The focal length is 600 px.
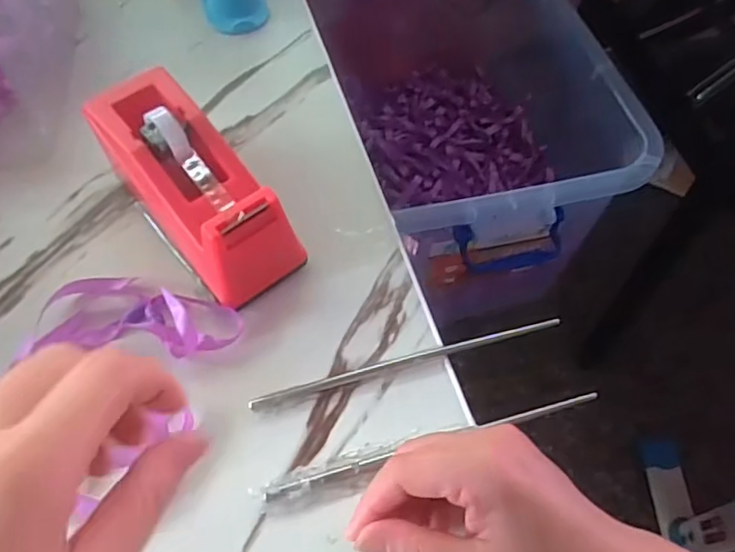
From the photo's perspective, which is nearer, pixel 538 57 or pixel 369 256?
pixel 369 256

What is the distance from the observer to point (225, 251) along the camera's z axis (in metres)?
0.321

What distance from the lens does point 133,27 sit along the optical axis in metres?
0.507

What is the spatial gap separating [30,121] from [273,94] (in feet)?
0.593

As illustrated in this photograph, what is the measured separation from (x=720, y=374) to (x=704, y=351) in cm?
4.6

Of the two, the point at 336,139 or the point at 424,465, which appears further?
the point at 336,139

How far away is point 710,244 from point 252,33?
0.850 metres

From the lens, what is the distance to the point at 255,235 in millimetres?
328

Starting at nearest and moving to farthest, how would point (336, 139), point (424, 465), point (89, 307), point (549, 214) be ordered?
point (424, 465)
point (89, 307)
point (336, 139)
point (549, 214)

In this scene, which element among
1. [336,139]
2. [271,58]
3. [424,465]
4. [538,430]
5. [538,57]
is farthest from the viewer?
[538,430]

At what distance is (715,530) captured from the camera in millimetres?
791

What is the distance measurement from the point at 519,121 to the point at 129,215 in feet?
1.812

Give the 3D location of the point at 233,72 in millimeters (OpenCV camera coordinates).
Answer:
(-109, -165, 483)

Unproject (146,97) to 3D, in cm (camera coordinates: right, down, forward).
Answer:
(-13.6, -11.1, 36.9)

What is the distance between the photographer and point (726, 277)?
3.332 feet

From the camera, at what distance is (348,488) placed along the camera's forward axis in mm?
302

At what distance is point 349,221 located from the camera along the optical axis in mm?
400

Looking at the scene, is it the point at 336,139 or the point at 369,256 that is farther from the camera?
the point at 336,139

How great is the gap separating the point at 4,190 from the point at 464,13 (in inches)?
27.34

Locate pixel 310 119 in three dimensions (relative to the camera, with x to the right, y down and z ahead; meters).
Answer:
(-0.043, -0.117, 0.447)

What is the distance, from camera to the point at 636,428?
3.316 ft

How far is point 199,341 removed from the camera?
34.0 centimetres

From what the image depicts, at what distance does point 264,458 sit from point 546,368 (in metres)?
0.840
